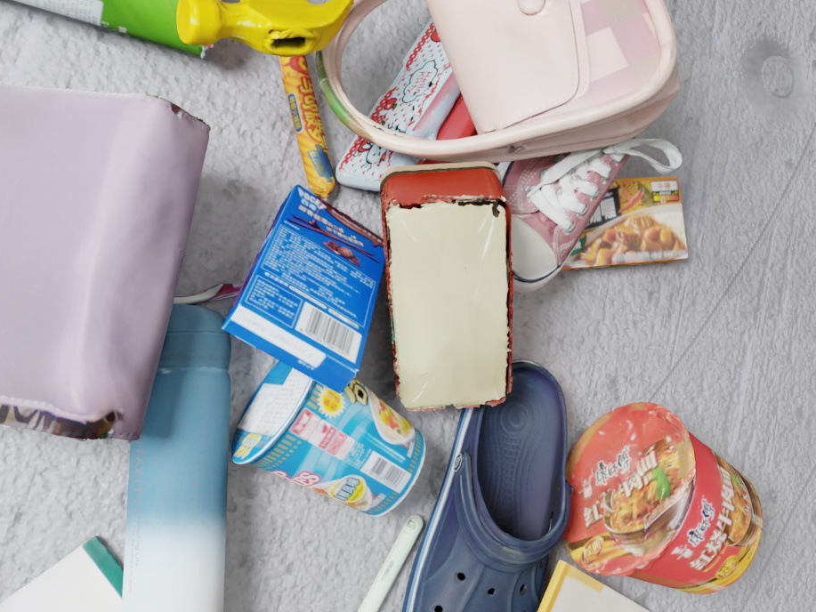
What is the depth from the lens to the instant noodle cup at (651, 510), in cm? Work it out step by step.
Opposite edges: (567, 521), (763, 520)
Real size across the view ≈ 15.6 cm
Size in the image = sqrt((763 - 567)^2 + (521 - 520)^2) = 196 px
Focal length ≈ 820 px
Depth = focal length * real size / size in the image = 820 * 15.6 / 196 = 65.3 cm
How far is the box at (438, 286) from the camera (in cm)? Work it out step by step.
Opposite edges: (442, 163), (458, 409)
Real size across the view ≈ 17.0 cm
Size in the image = sqrt((458 - 442)^2 + (409 - 163)^2) = 247 px
Depth = focal length * real size / size in the image = 820 * 17.0 / 247 = 56.4 cm
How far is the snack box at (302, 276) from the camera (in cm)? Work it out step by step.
Opposite edges: (350, 217), (279, 361)
Real size across the view ≈ 11.0 cm
Size in the image = sqrt((350 - 279)^2 + (361 - 217)^2) = 161 px
Depth = focal length * real size / size in the image = 820 * 11.0 / 161 = 56.0 cm
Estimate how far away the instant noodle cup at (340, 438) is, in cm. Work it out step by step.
Opposite edges: (248, 403), (421, 469)
Real size across the view ≈ 12.9 cm
Size in the image = sqrt((421 - 248)^2 + (469 - 403)^2) = 185 px
Depth = focal length * real size / size in the image = 820 * 12.9 / 185 = 57.2 cm
